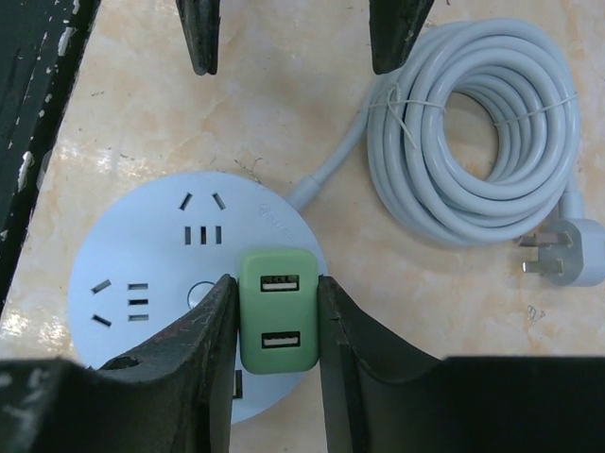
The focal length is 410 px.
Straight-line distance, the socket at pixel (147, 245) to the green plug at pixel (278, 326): 7 cm.
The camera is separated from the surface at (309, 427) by 20 cm.
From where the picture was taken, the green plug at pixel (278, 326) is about 13 cm away.
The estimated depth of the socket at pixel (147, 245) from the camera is 17 cm.
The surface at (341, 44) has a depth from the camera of 22 cm.
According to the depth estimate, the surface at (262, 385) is 17 cm from the camera.
